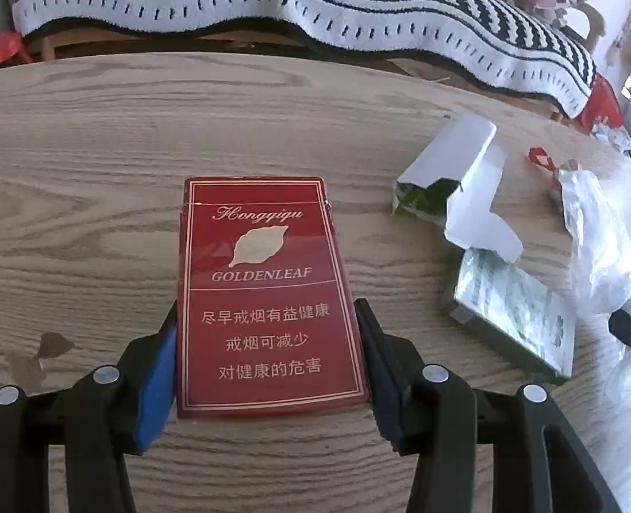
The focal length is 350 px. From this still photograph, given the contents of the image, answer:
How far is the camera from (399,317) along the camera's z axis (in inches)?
7.06

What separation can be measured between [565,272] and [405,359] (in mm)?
226

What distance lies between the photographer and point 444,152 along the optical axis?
211 mm

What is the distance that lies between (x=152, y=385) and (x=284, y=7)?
2.364 ft

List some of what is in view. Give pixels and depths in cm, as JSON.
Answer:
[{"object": "tabletop", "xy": [37, 202], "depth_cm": 16.2}]

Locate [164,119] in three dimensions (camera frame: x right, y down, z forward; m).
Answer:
(-0.107, -0.097, 0.222)

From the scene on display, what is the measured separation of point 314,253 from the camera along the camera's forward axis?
11.1 centimetres

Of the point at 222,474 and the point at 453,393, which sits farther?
the point at 222,474

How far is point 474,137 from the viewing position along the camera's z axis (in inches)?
8.57

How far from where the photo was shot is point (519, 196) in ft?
0.869

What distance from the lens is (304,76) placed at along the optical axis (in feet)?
0.940

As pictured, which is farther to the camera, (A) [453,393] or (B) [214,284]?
(B) [214,284]

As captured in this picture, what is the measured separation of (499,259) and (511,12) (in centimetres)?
89.9

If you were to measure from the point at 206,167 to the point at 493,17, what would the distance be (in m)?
0.860

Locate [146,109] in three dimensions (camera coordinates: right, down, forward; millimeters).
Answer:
(-124, -108, 224)

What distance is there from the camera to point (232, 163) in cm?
21.2

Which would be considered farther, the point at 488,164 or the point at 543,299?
the point at 488,164

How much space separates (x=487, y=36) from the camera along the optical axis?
2.176 ft
